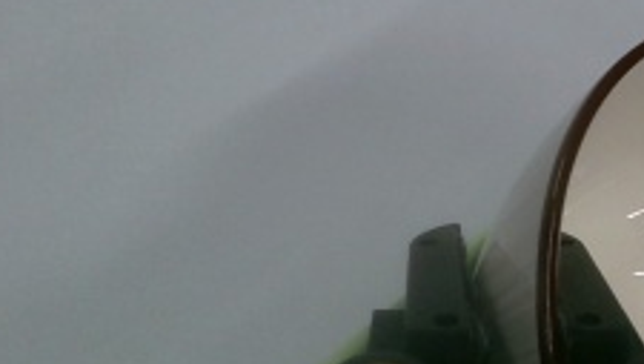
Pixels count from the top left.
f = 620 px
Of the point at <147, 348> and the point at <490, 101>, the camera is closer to the point at <147, 348>.
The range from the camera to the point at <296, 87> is 142 mm.
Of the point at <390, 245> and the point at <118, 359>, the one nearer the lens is the point at <118, 359>.
